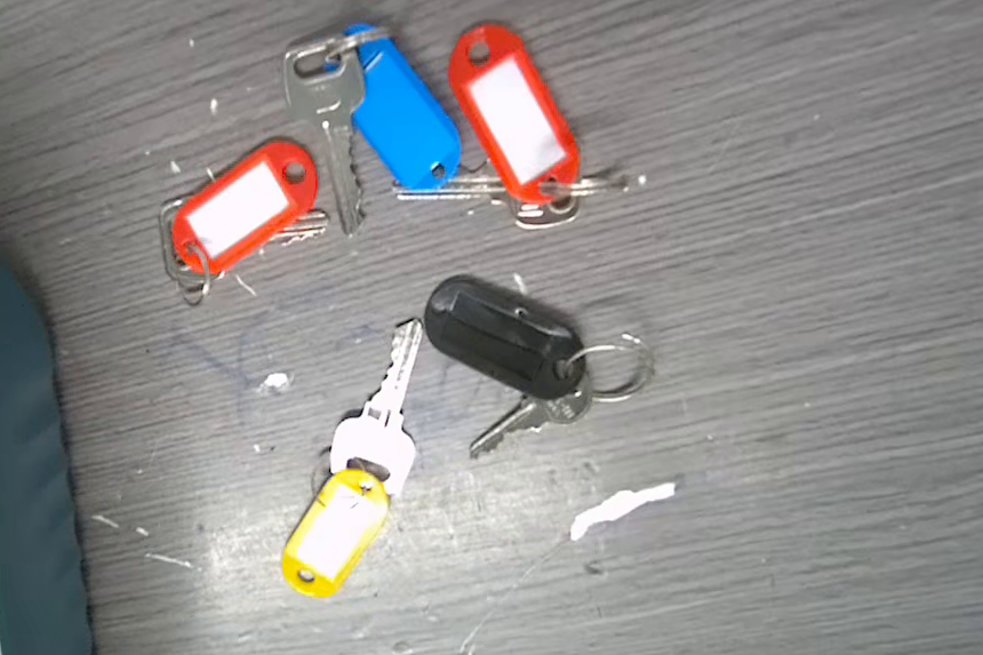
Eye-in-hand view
**Question:** What is the length of the tag at (501, 90) at its widest or tallest, whichever is longer?
**Answer:** ~0.045 m

**Question:** In terms of depth, which comes first from the camera: the tag at (501, 90) or the yellow fob at (349, 510)?
**Answer:** the tag

**Question:** Measured side to side, is the tag at (501, 90) larger than 0.01 m?
**Answer:** yes

